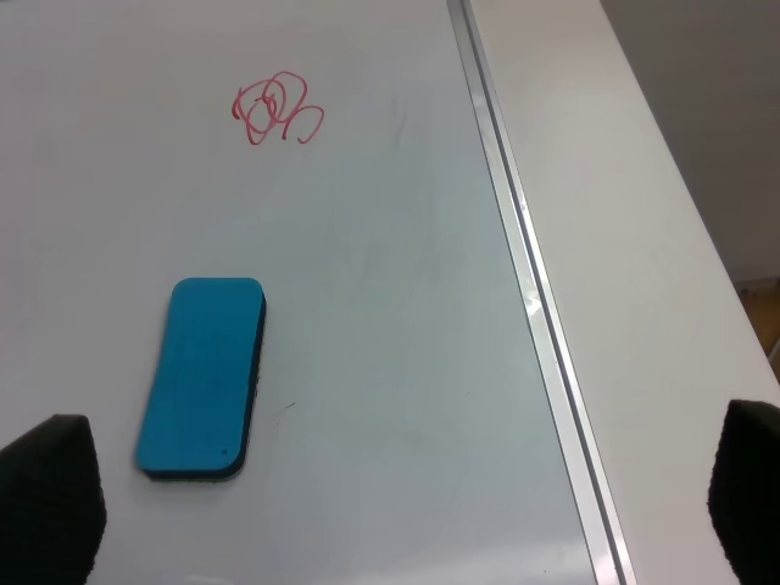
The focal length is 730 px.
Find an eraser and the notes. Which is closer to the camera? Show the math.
Eraser: at (201, 378), depth ~ 40.6 cm
Notes: at (277, 110), depth ~ 57.3 cm
Depths: 40.6 < 57.3
Closer to the camera: eraser
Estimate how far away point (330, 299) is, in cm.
45.8
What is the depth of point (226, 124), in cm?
56.4
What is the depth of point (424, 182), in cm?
51.9
